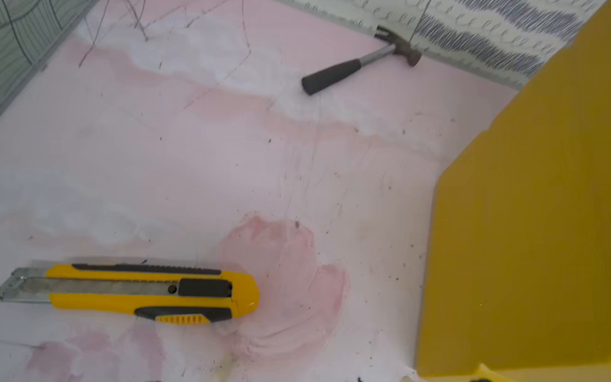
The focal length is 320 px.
Please tell me the depth of the yellow-and-black utility knife at pixel [134, 292] as seen from the camera. (Unit: inches)
The camera is 8.4 inches from the yellow-and-black utility knife at pixel [134, 292].
How much farther into the scene does the spot at pixel [155, 153] lie than the spot at pixel [246, 372] (inches)?
Something like 3.1 inches.
Depth to the spot at pixel [345, 20], please. (Unit: inches)
Somewhere near 17.7 inches.
What is the depth value of the spot at pixel [520, 41] (inches)?
About 16.3 inches from the camera.
Does the spot at pixel [355, 294] fall at a range of less than 6 inches from the camera?
no
For this photo, is the spot at pixel [424, 6] or the spot at pixel [46, 110] closer to the camera?
The spot at pixel [46, 110], I think.
